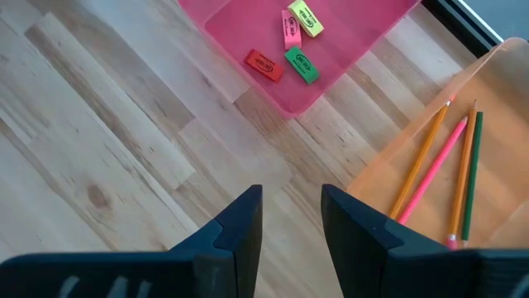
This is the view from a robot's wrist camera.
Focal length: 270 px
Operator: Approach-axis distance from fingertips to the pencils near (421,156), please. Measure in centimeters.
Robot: 21.3cm.
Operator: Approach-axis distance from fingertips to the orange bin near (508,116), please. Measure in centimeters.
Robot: 24.0cm.
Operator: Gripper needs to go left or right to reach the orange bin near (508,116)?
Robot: Right.
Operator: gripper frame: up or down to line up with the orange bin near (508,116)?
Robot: Down.
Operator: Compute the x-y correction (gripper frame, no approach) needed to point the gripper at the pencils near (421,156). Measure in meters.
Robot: Right: 0.179m; down: 0.067m.
